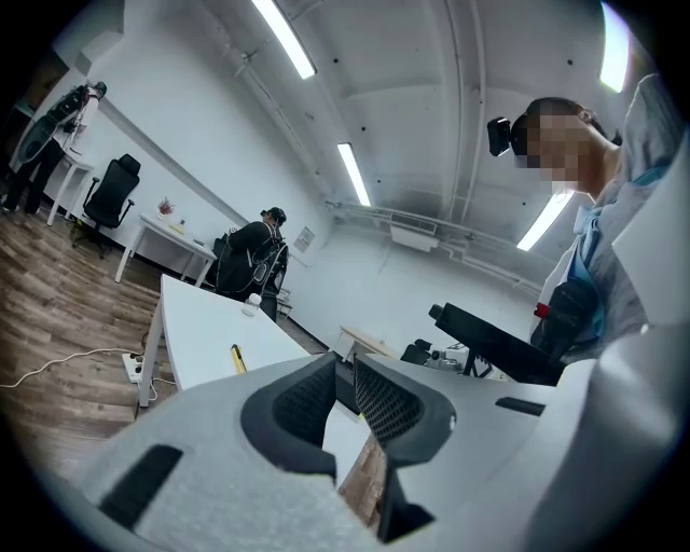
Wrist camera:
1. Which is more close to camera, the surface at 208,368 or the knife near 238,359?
the surface at 208,368
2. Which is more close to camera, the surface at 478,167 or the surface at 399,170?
the surface at 478,167
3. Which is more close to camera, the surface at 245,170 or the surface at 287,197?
the surface at 245,170
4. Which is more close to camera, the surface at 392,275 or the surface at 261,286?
the surface at 261,286
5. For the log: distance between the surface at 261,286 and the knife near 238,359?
0.9 meters
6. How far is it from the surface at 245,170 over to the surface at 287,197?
1.0 meters
